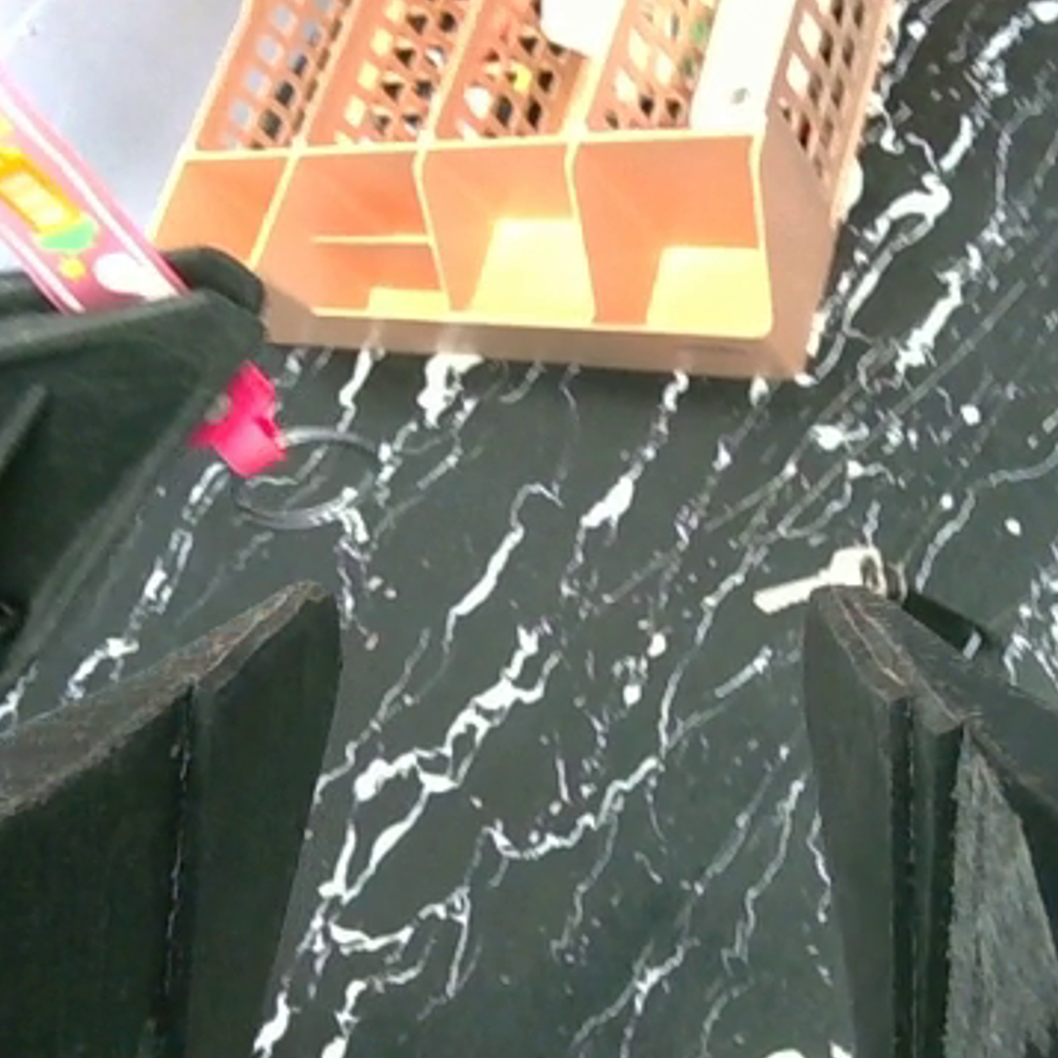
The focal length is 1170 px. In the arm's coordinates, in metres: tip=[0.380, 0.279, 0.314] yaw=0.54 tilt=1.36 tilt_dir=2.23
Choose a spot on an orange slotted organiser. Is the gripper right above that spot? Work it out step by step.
Orange slotted organiser: at (435, 181)
Going straight down, the gripper lands at: (1004, 862)
Gap right in the image ≈ -0.188 m
Gap up in the image ≈ 0.289 m
Image right, in the arm's axes = (cos(yaw), sin(yaw)) = (cos(0.54), sin(0.54)) = (0.858, 0.514)
Image up, in the arm's axes = (-sin(yaw), cos(yaw)) = (-0.514, 0.858)
Move = gap right × image right + gap up × image up = -0.188 × (0.858, 0.514) + 0.289 × (-0.514, 0.858) = (-0.310, 0.151) m
Goal = tip + move = (0.380, 0.279) + (-0.310, 0.151) = (0.070, 0.430) m
Distance to move = √((-0.310)² + 0.151²) = 0.345 m
Lined up (within 0.02 m)? 0.345 ≥ 0.02, so no
